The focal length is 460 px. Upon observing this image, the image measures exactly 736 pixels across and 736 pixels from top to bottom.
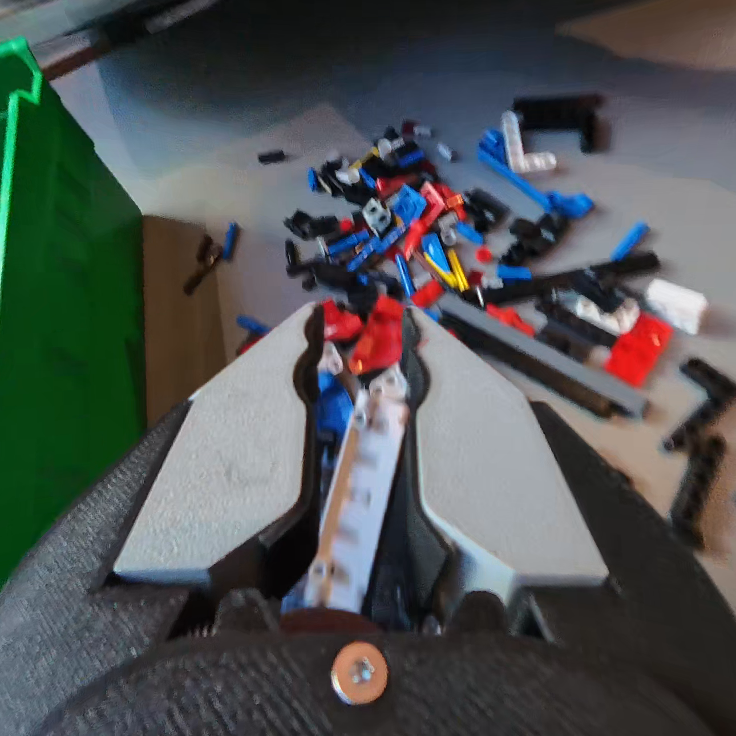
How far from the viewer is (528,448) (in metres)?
0.084

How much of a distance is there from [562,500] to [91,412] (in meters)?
0.187

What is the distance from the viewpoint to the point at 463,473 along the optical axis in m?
0.079

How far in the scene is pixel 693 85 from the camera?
0.830 feet

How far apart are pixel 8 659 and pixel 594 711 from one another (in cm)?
6.6

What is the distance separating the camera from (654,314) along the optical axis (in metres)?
0.217

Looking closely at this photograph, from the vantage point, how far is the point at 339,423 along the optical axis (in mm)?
221

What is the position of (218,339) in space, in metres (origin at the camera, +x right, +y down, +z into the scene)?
(-0.082, -0.016, 0.253)

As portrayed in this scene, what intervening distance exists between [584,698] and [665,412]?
0.618 ft

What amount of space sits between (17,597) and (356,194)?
0.239 m

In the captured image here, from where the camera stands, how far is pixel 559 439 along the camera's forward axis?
0.086m

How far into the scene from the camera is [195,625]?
0.207 ft

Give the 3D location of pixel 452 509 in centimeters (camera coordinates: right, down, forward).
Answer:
(1.3, 2.2, 7.3)

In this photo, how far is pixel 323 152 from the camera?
28.4 centimetres

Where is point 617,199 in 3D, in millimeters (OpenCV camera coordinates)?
(131, -89, 240)

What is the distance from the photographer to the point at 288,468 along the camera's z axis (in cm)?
8.0
